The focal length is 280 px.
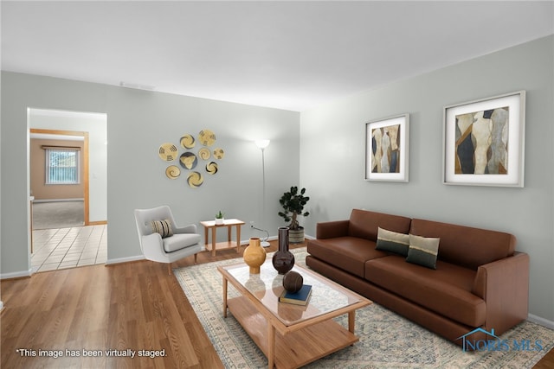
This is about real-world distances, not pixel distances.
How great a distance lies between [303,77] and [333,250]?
2.25 m

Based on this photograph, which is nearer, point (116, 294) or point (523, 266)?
point (523, 266)

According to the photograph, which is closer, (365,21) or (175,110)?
(365,21)

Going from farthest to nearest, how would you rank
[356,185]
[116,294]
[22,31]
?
[356,185] → [116,294] → [22,31]

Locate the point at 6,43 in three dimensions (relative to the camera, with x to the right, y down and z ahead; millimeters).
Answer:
(-2654, -1384, 2707)

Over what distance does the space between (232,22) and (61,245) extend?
5.00 m

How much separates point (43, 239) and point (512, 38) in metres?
7.65

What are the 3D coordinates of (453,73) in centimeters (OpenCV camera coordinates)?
(199, -126, 311)

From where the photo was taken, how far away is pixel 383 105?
12.9 feet

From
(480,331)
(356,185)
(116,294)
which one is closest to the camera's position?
(480,331)

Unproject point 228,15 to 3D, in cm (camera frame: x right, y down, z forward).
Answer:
(-40, -136, 223)

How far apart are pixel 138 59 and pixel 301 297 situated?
9.84 feet

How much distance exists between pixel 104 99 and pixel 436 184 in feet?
15.0

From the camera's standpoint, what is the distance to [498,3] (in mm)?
2031

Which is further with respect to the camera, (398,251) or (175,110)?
(175,110)

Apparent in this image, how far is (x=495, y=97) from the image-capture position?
2.73 meters

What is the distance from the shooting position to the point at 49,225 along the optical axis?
6.68 metres

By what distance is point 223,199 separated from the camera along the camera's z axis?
192 inches

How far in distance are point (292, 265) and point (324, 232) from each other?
1402 millimetres

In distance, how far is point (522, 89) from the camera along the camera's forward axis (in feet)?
8.48

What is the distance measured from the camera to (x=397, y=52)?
9.43 ft

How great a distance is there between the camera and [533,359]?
2.02 meters

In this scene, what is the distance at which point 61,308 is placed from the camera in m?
2.72
